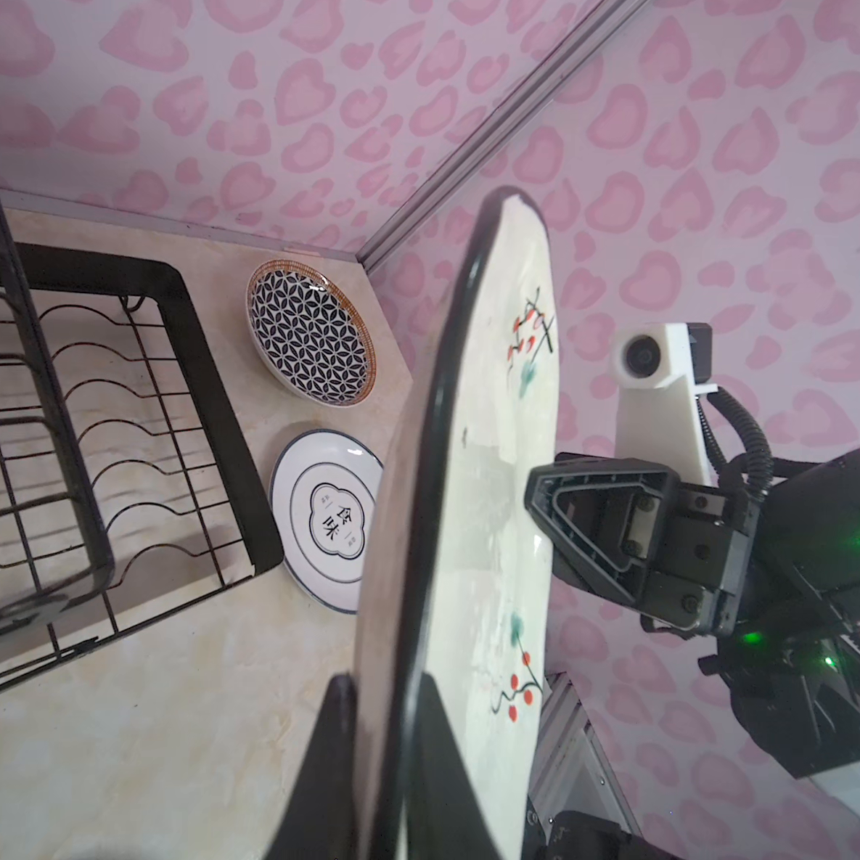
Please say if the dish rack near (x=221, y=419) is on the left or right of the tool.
left

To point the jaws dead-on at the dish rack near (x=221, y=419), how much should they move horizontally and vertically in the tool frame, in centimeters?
14.4 left, 10.9 down

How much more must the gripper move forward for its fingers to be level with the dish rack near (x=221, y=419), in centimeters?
33.6

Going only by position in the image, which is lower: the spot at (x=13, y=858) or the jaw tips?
the spot at (x=13, y=858)

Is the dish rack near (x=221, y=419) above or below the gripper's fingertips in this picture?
above

